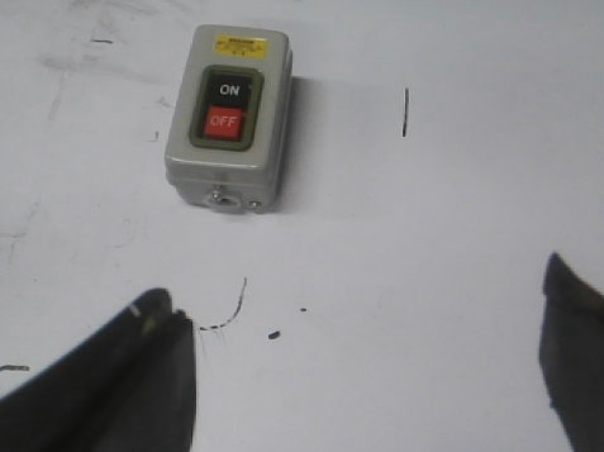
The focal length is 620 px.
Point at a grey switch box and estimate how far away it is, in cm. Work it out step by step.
Location: (226, 134)
Edges: (216, 209), (239, 28)
Apparent size = √((239 − 216)² + (209 − 28)²) = 182 px
Real size ≈ 10.5 cm
Depth = focal length × real size / apparent size = 620 × 10.5 / 182 = 35.8 cm
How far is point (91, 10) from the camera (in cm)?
43.0
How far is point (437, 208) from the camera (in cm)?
37.0
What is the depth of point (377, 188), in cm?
37.5
